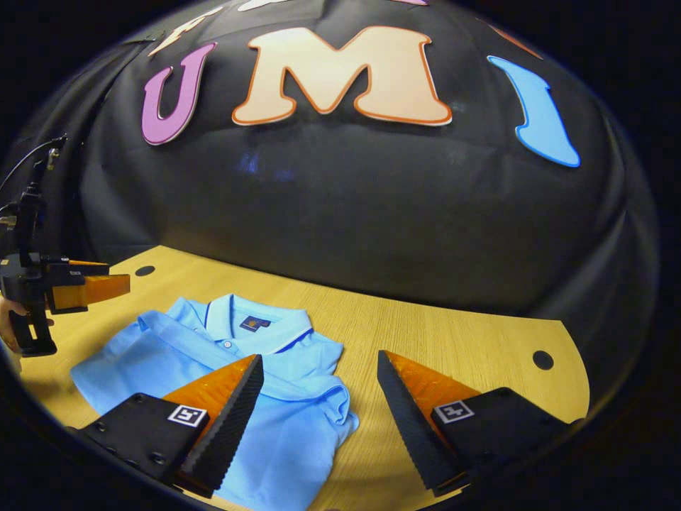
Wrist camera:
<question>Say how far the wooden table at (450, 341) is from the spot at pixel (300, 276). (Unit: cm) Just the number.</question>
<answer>31</answer>
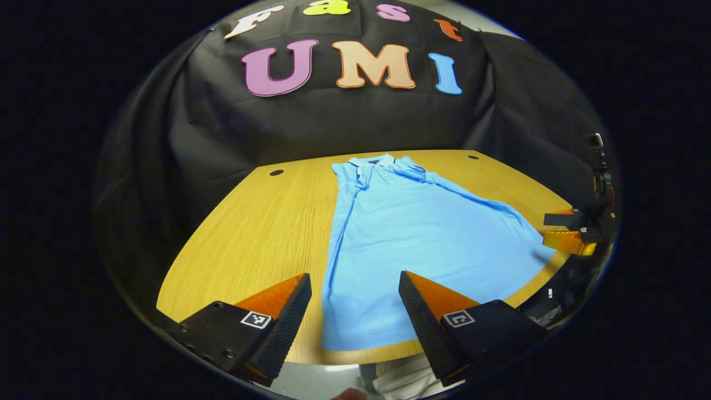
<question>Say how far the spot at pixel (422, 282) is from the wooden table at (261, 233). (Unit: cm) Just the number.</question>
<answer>29</answer>
